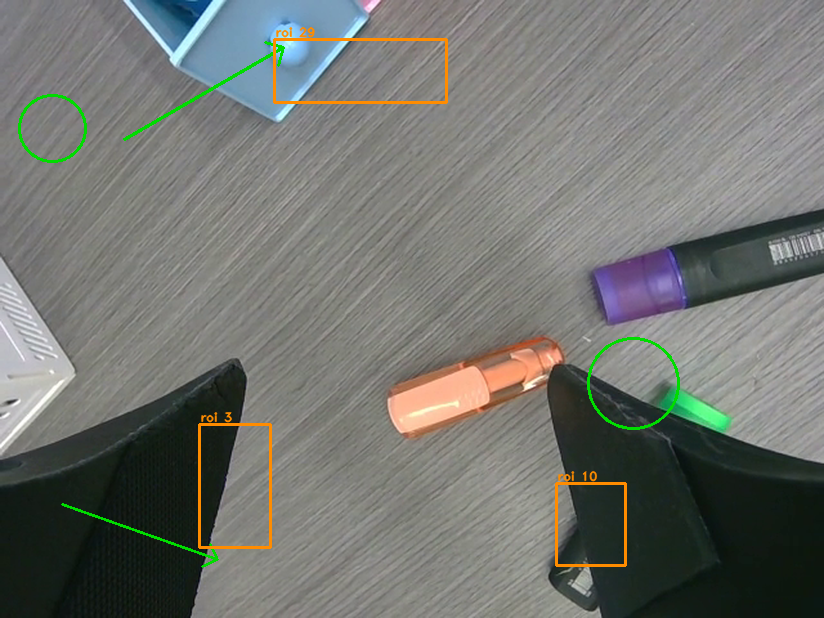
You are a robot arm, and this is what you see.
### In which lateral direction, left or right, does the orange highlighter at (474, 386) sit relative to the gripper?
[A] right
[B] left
A

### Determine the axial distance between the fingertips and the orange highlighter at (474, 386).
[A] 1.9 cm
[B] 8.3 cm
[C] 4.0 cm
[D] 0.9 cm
C

